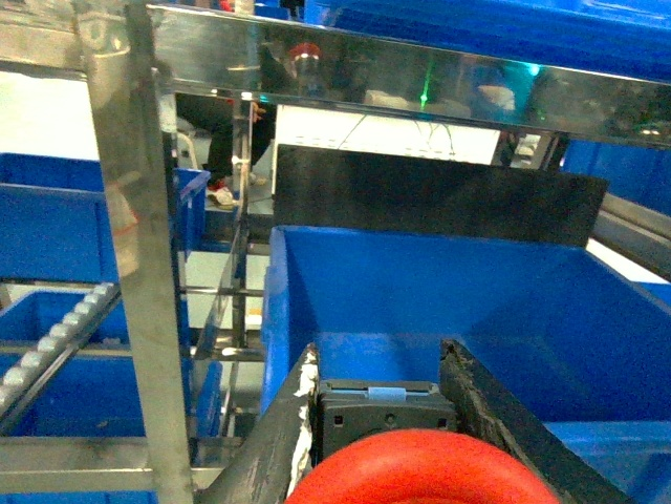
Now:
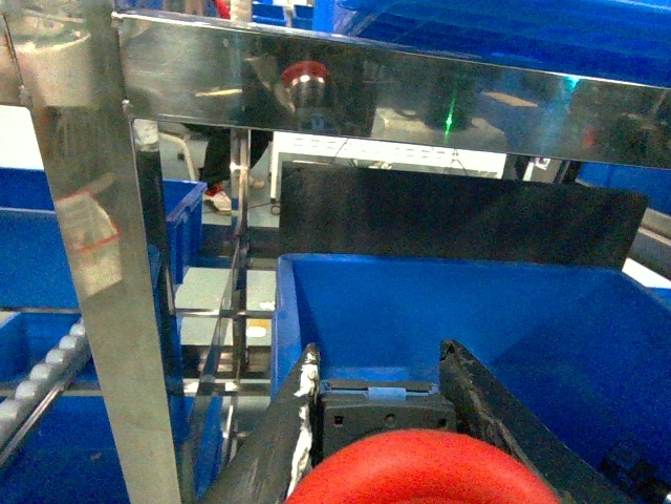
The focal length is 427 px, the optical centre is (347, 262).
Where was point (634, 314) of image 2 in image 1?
[595, 287]
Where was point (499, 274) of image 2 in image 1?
[473, 249]
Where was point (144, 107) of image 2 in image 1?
[167, 75]
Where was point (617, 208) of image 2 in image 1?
[581, 191]
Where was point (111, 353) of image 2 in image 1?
[133, 276]
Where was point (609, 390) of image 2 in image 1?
[573, 357]
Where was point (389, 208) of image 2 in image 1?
[373, 187]
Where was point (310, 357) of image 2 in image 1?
on the gripper
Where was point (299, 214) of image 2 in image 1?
[292, 191]
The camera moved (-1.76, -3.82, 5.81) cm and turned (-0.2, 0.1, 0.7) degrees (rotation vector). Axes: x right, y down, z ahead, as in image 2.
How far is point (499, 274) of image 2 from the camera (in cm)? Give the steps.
Match in image 1: (473, 249)
Lens distortion: small
With the camera's turn undone = (473, 249) rotated by (0.2, -0.1, -0.7) degrees = (472, 246)
Disparity in y = 246 - 274 = -28 px
Pixels from centre = 246 - 262 = -16 px
Depth = (focal length * move down - pixels from centre * move ahead) / disparity = (427 * (-3.82) - (-16) * 5.81) / (-28) = (-1631.14 - (-92.96)) / (-28) = -1538.18 / (-28) = 54.9 cm
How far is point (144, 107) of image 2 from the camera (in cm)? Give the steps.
Match in image 1: (167, 75)
Lens distortion: small
With the camera's turn undone = (167, 75) rotated by (0.2, -0.1, -0.7) degrees = (164, 75)
Disparity in y = 75 - 107 = -32 px
Pixels from centre = 75 - 262 = -187 px
Depth = (focal length * move down - pixels from centre * move ahead) / disparity = (427 * (-3.82) - (-187) * 5.81) / (-32) = (-1631.14 - (-1086.47)) / (-32) = -544.67 / (-32) = 17.0 cm
